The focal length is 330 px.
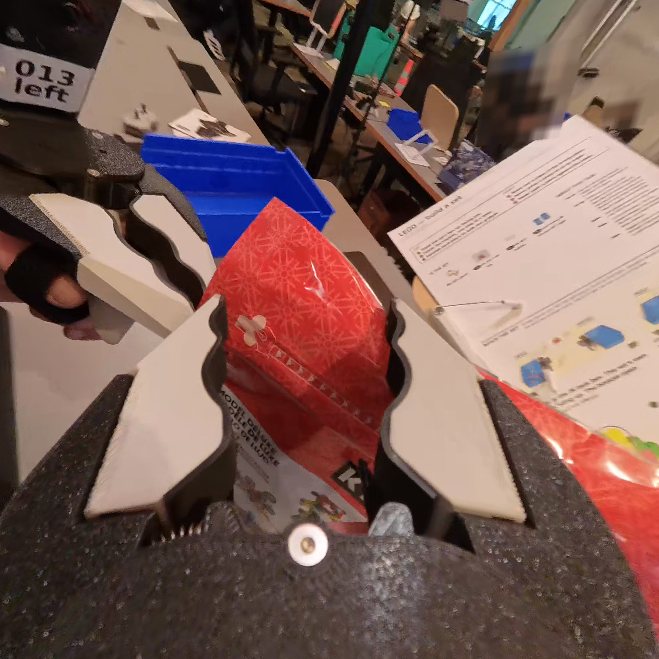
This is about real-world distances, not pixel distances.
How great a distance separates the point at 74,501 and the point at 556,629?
0.257 ft

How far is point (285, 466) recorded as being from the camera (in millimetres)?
169

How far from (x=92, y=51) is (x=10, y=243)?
0.099 m

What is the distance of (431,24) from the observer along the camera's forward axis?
438.3 centimetres

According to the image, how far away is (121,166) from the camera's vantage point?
0.574ft

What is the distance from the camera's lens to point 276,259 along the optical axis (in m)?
0.140

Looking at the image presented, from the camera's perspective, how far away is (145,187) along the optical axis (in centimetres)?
18.3

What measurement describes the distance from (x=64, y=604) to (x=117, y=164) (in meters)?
0.200

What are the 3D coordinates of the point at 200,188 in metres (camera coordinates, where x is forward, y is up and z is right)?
(0.659, 0.288, -0.265)

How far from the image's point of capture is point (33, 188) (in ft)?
0.455

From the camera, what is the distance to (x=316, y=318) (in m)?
0.135

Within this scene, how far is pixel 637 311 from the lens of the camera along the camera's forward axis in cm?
36.6

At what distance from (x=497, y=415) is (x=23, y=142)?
22.3 centimetres

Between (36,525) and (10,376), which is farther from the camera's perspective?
(10,376)

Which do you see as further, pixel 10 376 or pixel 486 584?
pixel 10 376

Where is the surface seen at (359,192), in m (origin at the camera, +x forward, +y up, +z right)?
(2.780, 1.140, 0.237)

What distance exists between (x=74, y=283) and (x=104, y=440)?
113 mm

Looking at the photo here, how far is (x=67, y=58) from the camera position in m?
0.149

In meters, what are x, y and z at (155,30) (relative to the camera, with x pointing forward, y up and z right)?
(1.406, 1.299, -0.763)
